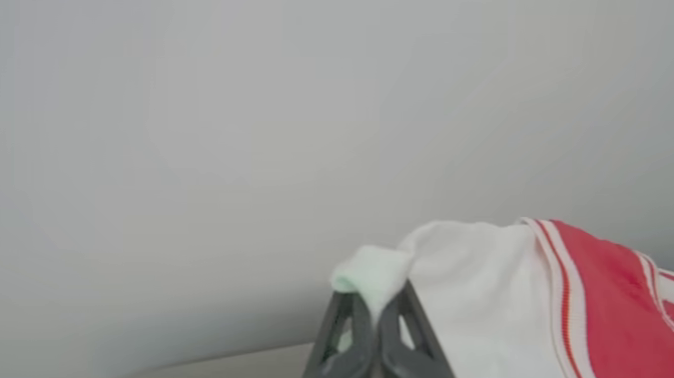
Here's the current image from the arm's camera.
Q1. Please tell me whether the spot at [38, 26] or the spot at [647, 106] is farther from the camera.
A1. Probably the spot at [647, 106].

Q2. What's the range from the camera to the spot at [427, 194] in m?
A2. Its depth is about 0.512m.

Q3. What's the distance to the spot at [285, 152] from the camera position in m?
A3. I'd say 0.459m.

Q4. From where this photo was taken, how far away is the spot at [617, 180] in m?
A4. 0.525m or so.

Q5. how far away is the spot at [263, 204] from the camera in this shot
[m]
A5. I'd estimate 0.502m.

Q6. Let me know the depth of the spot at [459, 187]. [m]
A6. It's 0.510m away.

